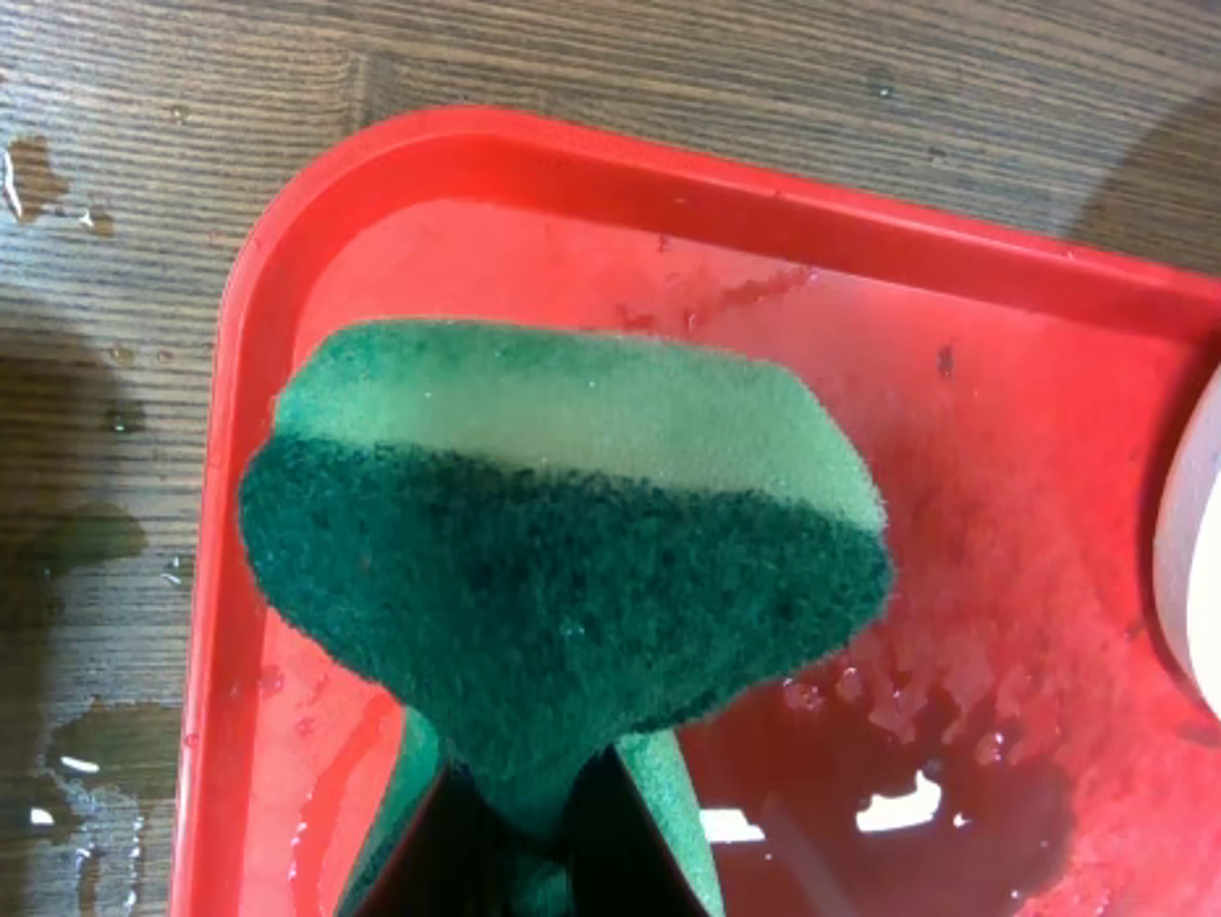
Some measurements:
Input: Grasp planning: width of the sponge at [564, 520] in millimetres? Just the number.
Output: 47
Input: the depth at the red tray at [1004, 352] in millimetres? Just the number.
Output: 214
